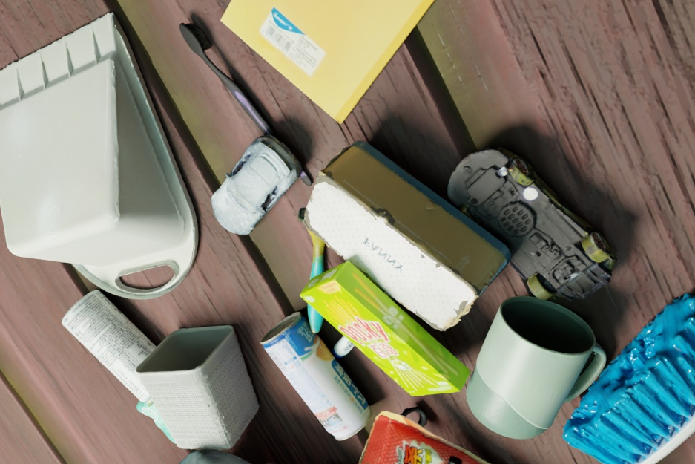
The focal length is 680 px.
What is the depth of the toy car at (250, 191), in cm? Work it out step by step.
Endpoints: (287, 147), (218, 223)
Physical size: about 9.9 cm
Size in pixels = sqrt((287 - 218)^2 + (223 - 147)^2) = 103 px
Distance from the camera = focal length * physical size / size in pixels = 680 * 9.9 / 103 = 65.4 cm
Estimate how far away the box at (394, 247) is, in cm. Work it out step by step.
Endpoints: (318, 172), (479, 294)
Physical size: about 17.4 cm
Size in pixels = sqrt((479 - 318)^2 + (294 - 172)^2) = 202 px
Distance from the camera = focal length * physical size / size in pixels = 680 * 17.4 / 202 = 58.6 cm
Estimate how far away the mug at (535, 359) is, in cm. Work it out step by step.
Endpoints: (566, 307), (502, 435)
Physical size: about 12.7 cm
Size in pixels = sqrt((566 - 502)^2 + (435 - 307)^2) = 143 px
Distance from the camera = focal length * physical size / size in pixels = 680 * 12.7 / 143 = 60.4 cm
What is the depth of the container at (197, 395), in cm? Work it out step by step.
Endpoints: (179, 328), (219, 450)
Physical size: about 14.5 cm
Size in pixels = sqrt((219 - 179)^2 + (450 - 328)^2) = 128 px
Distance from the camera = focal length * physical size / size in pixels = 680 * 14.5 / 128 = 77.0 cm
